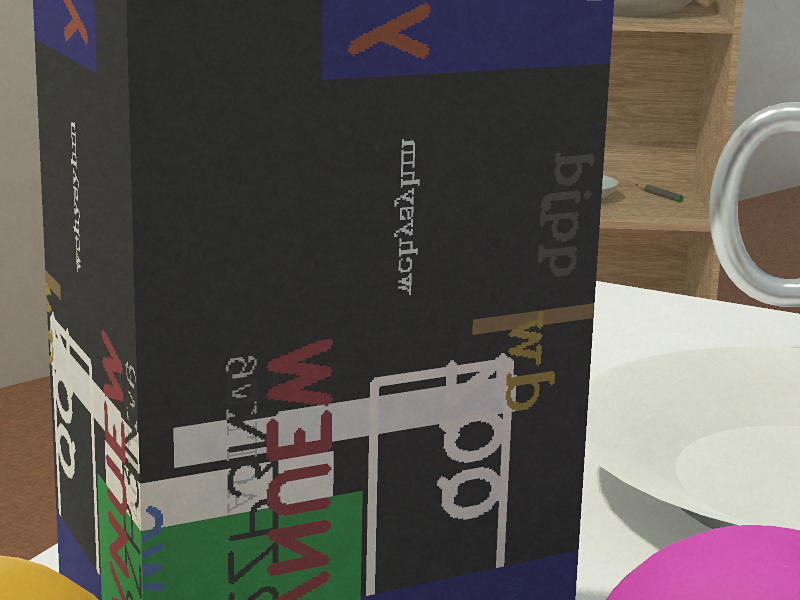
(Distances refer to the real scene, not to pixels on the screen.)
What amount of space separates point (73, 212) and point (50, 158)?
0.018m

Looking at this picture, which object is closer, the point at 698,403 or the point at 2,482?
the point at 698,403

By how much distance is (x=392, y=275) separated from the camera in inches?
11.48

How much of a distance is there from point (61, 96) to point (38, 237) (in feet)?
8.884

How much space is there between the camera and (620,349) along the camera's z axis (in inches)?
22.30

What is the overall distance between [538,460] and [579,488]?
0.013 m

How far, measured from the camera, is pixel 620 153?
90.28 inches

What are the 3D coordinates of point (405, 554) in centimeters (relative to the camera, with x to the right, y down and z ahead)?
(0.1, 5.0, 31.1)

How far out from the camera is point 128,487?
288 millimetres

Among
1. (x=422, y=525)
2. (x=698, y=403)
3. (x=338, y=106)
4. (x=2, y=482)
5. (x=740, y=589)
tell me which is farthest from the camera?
(x=2, y=482)

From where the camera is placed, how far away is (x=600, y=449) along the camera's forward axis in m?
0.434

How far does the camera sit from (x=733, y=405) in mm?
493

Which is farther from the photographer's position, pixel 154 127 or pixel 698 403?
pixel 698 403

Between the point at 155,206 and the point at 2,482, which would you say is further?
the point at 2,482

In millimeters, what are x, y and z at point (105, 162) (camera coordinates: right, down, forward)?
(-52, -24, 277)

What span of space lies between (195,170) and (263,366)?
1.55 inches

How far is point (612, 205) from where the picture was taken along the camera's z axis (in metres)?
2.193

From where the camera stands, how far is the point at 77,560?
1.086 ft

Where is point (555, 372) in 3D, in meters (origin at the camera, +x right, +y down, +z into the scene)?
(0.031, 0.015, 0.315)

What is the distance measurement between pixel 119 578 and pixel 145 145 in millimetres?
89

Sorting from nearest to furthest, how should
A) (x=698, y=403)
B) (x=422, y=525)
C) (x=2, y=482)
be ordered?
(x=422, y=525)
(x=698, y=403)
(x=2, y=482)

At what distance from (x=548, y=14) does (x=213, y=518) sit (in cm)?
11.2

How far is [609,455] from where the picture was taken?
432 millimetres
